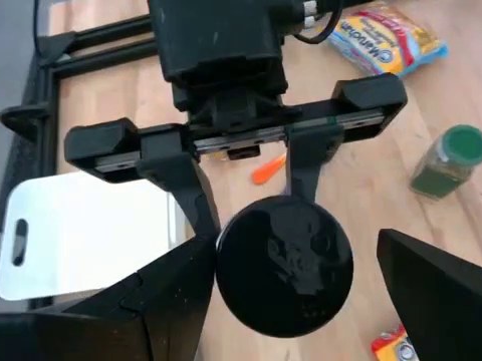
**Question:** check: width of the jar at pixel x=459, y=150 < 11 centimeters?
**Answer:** yes

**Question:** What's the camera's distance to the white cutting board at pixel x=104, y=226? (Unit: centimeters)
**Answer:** 37.5

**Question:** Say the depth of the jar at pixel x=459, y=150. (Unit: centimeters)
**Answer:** 31.5

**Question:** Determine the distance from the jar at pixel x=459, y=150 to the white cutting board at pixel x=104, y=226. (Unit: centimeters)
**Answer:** 38.8

